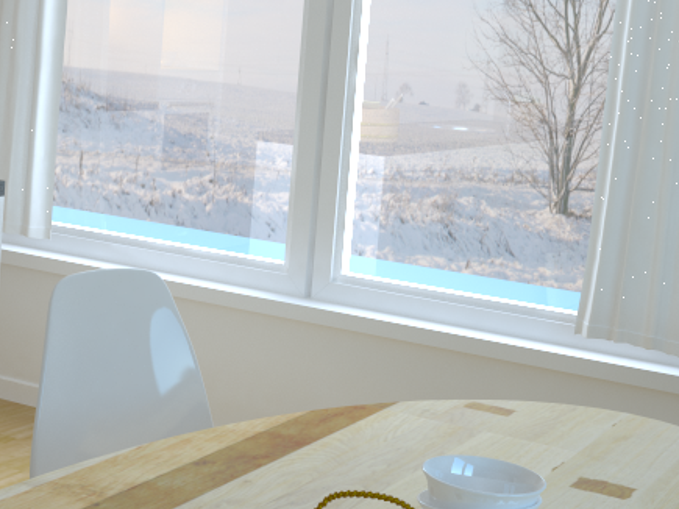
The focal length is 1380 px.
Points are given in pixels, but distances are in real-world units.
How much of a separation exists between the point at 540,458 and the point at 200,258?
8.05 ft

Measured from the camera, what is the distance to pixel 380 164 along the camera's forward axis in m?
4.29

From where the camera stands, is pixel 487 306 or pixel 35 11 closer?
pixel 487 306

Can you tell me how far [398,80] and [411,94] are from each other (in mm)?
61

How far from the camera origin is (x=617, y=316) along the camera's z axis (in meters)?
3.77

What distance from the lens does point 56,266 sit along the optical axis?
4757 mm

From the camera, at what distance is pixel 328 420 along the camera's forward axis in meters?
2.44

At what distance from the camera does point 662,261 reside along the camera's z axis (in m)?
3.69

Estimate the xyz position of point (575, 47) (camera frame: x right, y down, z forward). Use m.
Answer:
(0.68, -0.60, 3.96)

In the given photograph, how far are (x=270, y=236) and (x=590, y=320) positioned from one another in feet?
3.84

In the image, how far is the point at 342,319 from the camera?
425 centimetres

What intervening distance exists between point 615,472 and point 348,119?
2209mm

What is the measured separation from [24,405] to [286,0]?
173cm

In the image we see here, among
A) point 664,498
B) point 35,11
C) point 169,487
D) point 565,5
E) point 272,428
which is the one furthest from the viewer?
point 35,11

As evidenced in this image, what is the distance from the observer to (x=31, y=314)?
193 inches

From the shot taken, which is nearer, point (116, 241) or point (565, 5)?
point (565, 5)

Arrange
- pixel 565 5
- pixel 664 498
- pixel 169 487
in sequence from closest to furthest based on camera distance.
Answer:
pixel 169 487 → pixel 664 498 → pixel 565 5

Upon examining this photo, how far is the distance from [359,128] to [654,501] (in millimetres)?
2331

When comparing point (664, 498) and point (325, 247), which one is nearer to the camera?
point (664, 498)

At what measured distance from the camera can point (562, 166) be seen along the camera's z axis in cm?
402

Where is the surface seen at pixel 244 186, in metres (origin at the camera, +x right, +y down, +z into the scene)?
(-0.31, -0.22, 4.54)

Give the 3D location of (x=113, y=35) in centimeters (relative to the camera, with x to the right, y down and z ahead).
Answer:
(-78, -76, 472)

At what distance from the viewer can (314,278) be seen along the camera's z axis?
14.5 ft
